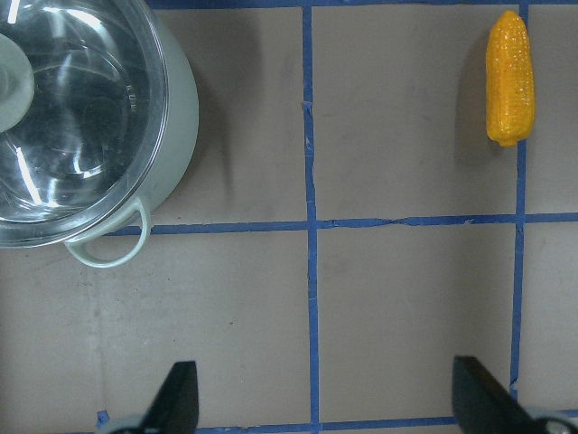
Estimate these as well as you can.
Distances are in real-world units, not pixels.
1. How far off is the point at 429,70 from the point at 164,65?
Roughly 28.2cm.
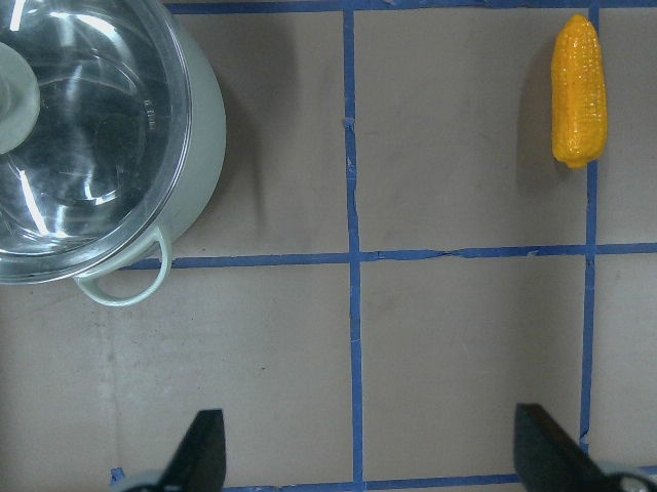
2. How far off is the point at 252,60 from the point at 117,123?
Roughly 13.4cm.
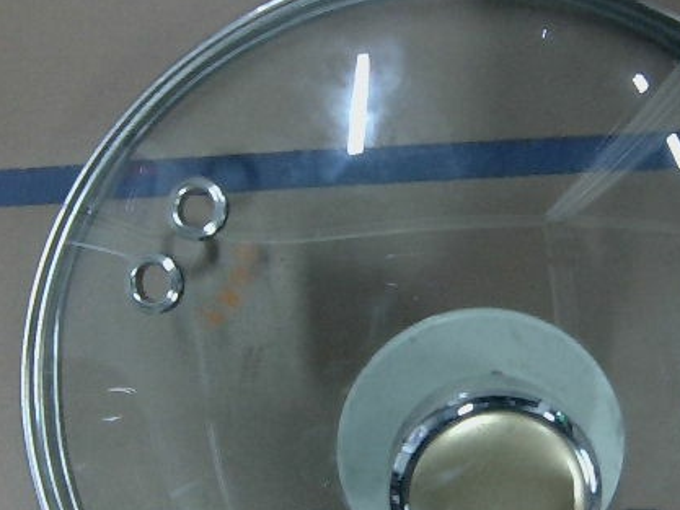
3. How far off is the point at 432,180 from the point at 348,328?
Roughly 4.8cm.
